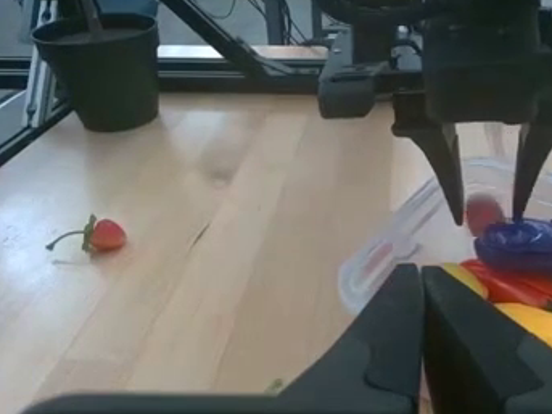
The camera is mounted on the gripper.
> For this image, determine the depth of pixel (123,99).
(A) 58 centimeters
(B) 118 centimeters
A
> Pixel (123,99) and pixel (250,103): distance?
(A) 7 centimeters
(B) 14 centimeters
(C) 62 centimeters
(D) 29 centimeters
B
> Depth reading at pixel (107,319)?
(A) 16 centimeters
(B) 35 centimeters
B
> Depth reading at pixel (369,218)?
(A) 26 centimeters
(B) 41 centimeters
B
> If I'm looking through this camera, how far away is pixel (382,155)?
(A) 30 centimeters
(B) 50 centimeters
B
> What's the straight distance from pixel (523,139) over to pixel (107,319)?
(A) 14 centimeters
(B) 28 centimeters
B
